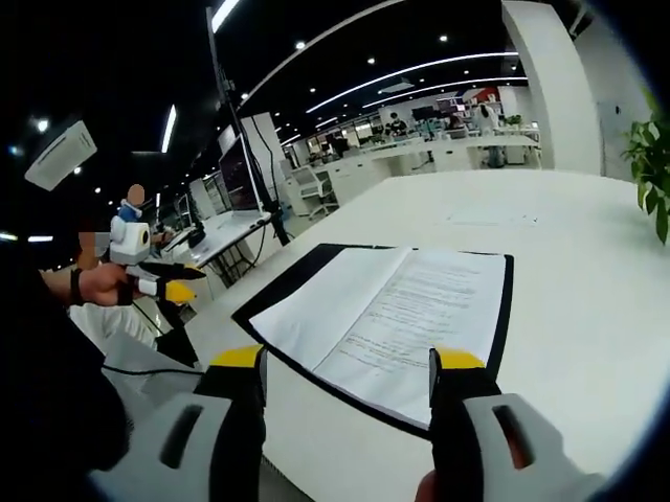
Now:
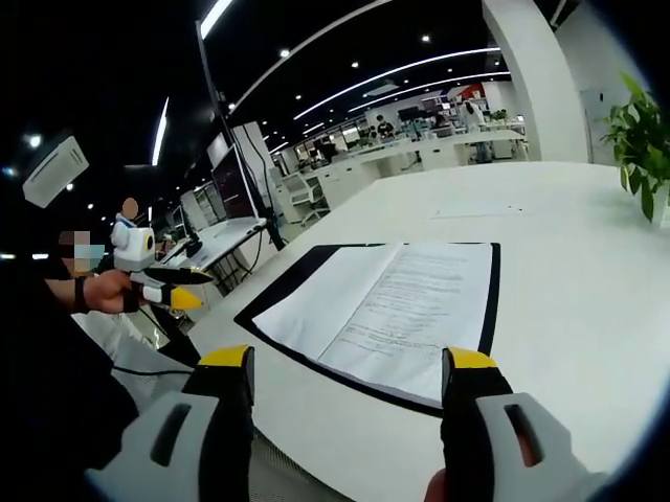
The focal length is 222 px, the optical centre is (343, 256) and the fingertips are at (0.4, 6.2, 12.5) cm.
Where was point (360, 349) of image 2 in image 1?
[360, 363]
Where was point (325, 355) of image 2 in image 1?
[321, 365]
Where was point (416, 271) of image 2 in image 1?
[424, 280]
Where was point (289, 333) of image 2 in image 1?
[286, 337]
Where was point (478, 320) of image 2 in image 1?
[488, 339]
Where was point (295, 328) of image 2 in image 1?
[293, 333]
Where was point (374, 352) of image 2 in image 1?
[374, 368]
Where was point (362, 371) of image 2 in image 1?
[361, 388]
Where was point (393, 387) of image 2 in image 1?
[393, 409]
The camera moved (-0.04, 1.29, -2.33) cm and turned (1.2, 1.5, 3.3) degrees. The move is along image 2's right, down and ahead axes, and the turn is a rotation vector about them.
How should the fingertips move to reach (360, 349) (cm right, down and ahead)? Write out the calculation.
Same point in image 1: (360, 363)
Lens distortion: too large to triangulate
Depth by eye ≈ 26.0 cm
Right of the camera ≈ 2.1 cm
Down from the camera ≈ 11.8 cm
From the fingertips = (right, down, depth) − fingertips = (2.1, 11.8, 26.0) − (0.4, 6.2, 12.5) = (1.7, 5.6, 13.5) cm
If I closed now, would that point be between the fingertips? no
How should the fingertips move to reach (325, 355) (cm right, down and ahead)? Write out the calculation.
Same point in image 1: (321, 365)
Lens distortion: too large to triangulate
Depth by eye ≈ 27.3 cm
Right of the camera ≈ -2.5 cm
Down from the camera ≈ 13.1 cm
From the fingertips = (right, down, depth) − fingertips = (-2.5, 13.1, 27.3) − (0.4, 6.2, 12.5) = (-2.9, 6.9, 14.8) cm
If I closed now, would that point be between the fingertips? no
